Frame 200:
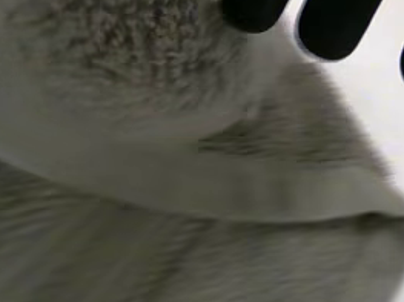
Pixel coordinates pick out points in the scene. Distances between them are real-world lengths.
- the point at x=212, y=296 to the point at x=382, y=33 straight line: 8.3 in.
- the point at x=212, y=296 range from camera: 7.2 in.
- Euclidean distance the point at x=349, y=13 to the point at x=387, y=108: 6.9 in.
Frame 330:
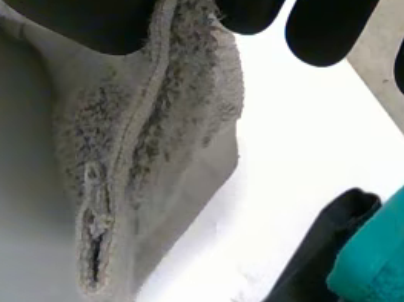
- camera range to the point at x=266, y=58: 17.9 in.
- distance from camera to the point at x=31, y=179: 8.7 in.
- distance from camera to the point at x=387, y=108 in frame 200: 11.6 in.
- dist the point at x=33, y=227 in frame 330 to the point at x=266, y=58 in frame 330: 11.0 in.
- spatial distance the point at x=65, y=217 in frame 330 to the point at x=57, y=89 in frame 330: 2.1 in.
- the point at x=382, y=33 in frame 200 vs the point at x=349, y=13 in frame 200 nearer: The point at x=349, y=13 in frame 200.
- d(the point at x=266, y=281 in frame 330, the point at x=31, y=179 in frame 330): 5.1 in.
